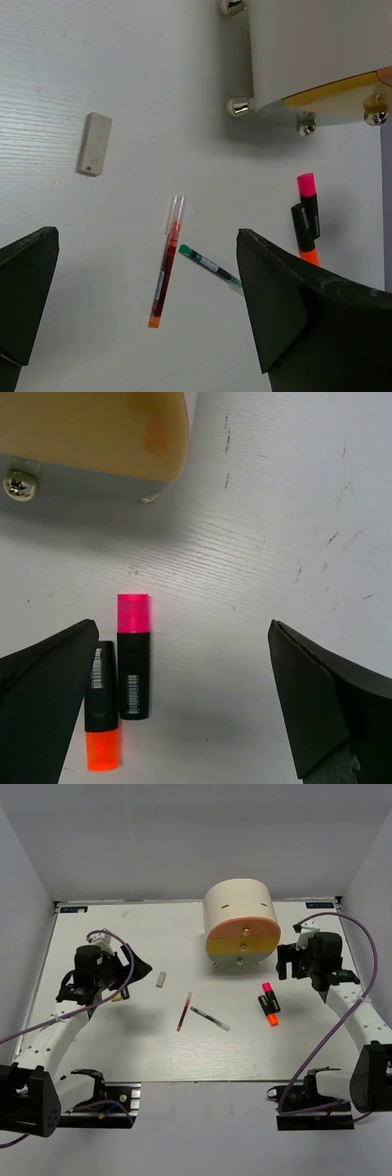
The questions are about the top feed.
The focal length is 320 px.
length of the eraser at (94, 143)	5.7 cm
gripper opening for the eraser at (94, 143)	2.3 cm
